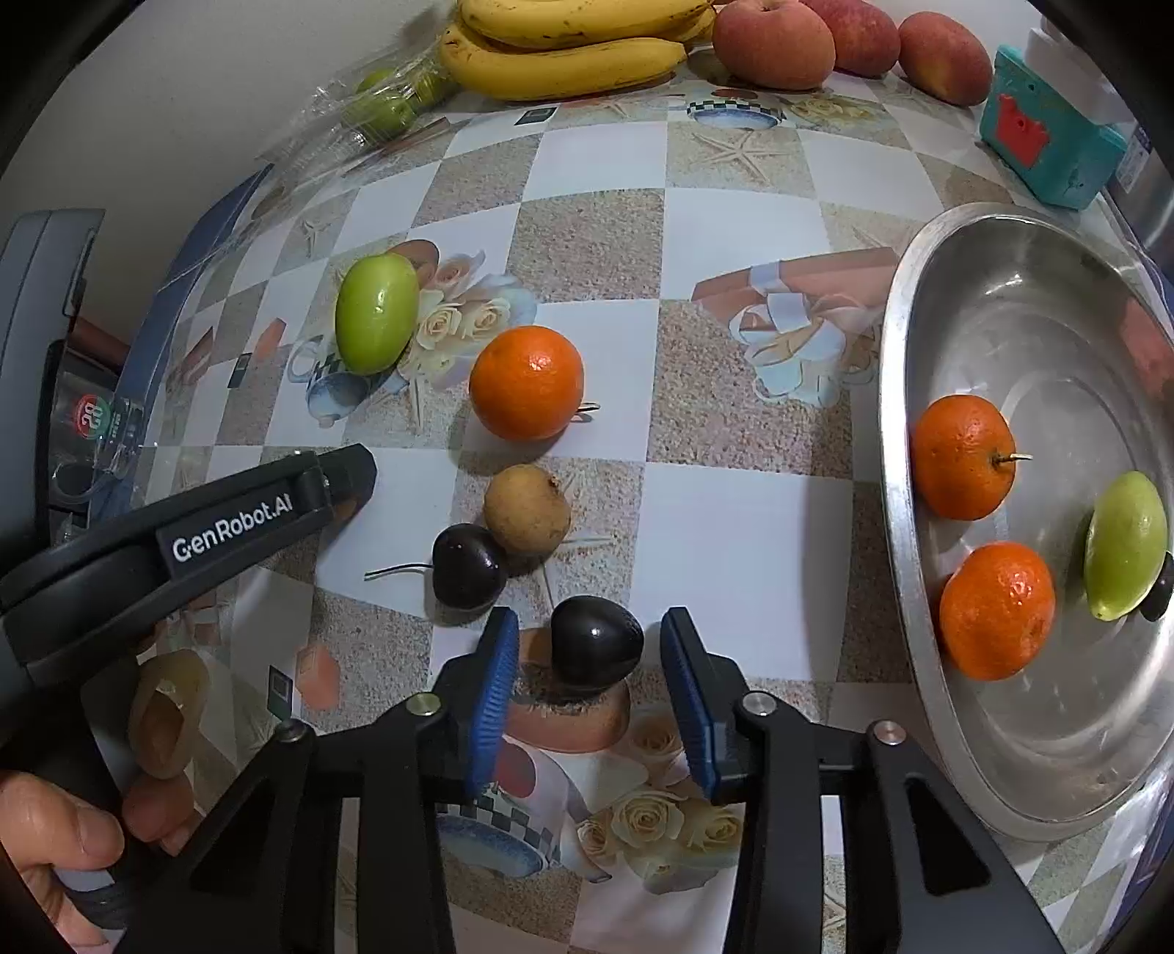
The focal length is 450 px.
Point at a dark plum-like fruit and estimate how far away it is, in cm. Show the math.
Location: (596, 649)
Endpoints: (551, 647), (642, 642)
Apparent size = sqrt((642 - 551)^2 + (647 - 642)^2) = 91 px
Actual size: about 2.5 cm
Distance from the camera = focal length * actual size / apparent size = 450 * 2.5 / 91 = 12.4 cm
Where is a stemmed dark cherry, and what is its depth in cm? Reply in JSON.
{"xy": [467, 565], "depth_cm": 12.9}
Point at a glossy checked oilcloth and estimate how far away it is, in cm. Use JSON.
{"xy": [734, 514], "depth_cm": 13.0}
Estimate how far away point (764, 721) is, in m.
0.069
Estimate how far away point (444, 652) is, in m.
0.145
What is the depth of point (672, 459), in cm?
13.8
